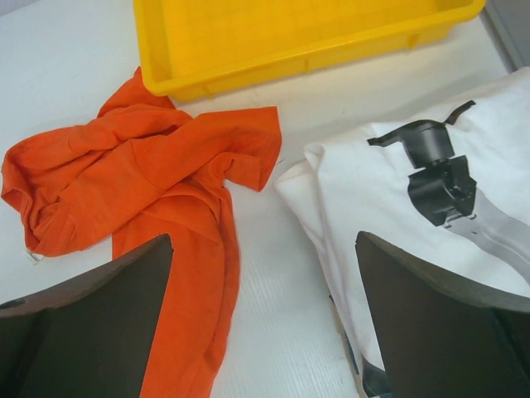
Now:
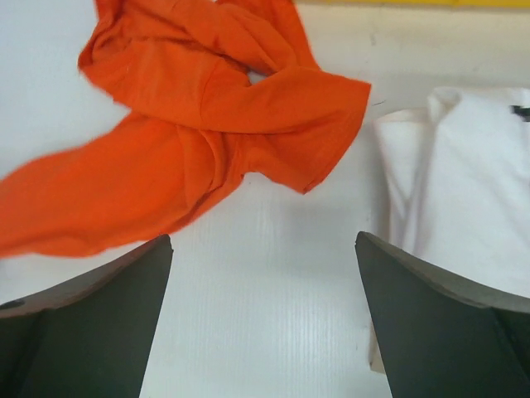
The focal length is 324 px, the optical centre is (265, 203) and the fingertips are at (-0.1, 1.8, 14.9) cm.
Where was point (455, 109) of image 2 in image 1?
[324, 158]
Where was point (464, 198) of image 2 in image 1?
[362, 222]
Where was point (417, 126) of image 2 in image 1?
[307, 176]
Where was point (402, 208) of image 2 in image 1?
[321, 245]
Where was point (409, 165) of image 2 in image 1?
[313, 209]
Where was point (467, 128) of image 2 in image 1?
[340, 168]
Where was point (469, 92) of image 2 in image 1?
[329, 142]
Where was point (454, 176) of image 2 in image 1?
[346, 208]
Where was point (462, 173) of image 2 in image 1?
[352, 203]
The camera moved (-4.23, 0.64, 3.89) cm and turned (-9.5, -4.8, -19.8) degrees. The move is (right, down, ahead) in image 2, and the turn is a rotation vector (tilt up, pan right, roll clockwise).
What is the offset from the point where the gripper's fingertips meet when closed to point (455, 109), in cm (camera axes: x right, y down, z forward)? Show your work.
Match in image 1: (324, 158)
Lens distortion: small
With the camera's turn undone = (324, 158) rotated by (9.5, 4.8, 19.8) degrees = (376, 130)
Parallax in x = 376 − 455 = -79 px
Pixels from centre = 376 − 265 = 111 px
Depth = (focal length × move right − pixels from centre × move ahead) / parallax = (324 × (-4.23) − 111 × 3.89) / (-79) = (-1370.52 − 431.79) / (-79) = -1802.31 / (-79) = 22.8 cm
Right of the camera ≈ 13.5 cm
Down from the camera ≈ -6.7 cm
Offset = (right, down, depth) − fingertips = (13.5, -6.7, 22.8) − (-0.1, 1.8, 14.9) = (13.6, -8.5, 7.9) cm
Between the fingers? no
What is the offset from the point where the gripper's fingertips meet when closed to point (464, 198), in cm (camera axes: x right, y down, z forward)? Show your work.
Match in image 1: (362, 222)
Lens distortion: small
With the camera's turn undone = (362, 222) rotated by (9.5, 4.8, 19.8) degrees = (388, 206)
Parallax in x = 388 − 464 = -76 px
Pixels from centre = 388 − 265 = 123 px
Depth = (focal length × move right − pixels from centre × move ahead) / parallax = (324 × (-4.23) − 123 × 3.89) / (-76) = (-1370.52 − 478.47) / (-76) = -1848.99 / (-76) = 24.3 cm
Right of the camera ≈ 15.1 cm
Down from the camera ≈ -0.4 cm
Offset = (right, down, depth) − fingertips = (15.1, -0.4, 24.3) − (-0.1, 1.8, 14.9) = (15.2, -2.2, 9.4) cm
Between the fingers? no
